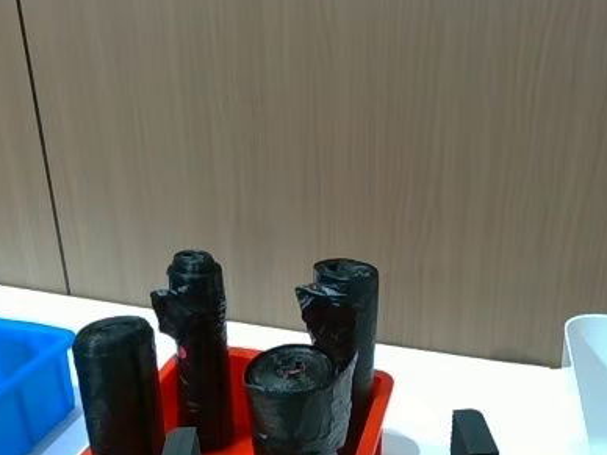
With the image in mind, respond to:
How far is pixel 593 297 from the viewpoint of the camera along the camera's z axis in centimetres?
56.3

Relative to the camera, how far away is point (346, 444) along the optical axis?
1.427 feet

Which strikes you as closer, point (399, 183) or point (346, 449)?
point (346, 449)

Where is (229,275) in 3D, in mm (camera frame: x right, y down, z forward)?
(-82, 54, 685)

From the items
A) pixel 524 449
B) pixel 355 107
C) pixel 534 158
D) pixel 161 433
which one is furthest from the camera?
pixel 355 107

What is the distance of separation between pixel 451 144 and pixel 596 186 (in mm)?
130

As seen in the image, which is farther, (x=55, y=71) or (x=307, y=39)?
(x=55, y=71)

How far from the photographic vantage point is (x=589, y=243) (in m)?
0.55

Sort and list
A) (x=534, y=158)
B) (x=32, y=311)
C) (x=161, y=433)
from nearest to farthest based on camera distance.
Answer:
(x=161, y=433) → (x=534, y=158) → (x=32, y=311)

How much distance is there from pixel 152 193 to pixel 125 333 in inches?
14.29

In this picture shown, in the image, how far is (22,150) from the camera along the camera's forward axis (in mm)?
718

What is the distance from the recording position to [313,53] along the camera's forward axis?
573 millimetres

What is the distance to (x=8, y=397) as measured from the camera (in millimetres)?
462

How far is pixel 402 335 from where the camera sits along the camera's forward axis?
0.64 metres

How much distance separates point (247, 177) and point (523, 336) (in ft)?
1.04

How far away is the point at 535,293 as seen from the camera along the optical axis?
579mm

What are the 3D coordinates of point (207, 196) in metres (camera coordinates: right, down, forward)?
(-0.102, -0.033, 0.660)

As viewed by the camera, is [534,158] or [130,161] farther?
[130,161]

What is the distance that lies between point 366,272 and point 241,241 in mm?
274

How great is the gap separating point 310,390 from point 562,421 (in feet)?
1.09

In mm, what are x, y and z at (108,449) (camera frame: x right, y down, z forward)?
(-111, 127, 348)

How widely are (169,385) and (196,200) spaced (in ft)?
0.81

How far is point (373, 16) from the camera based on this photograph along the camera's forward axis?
21.44 inches
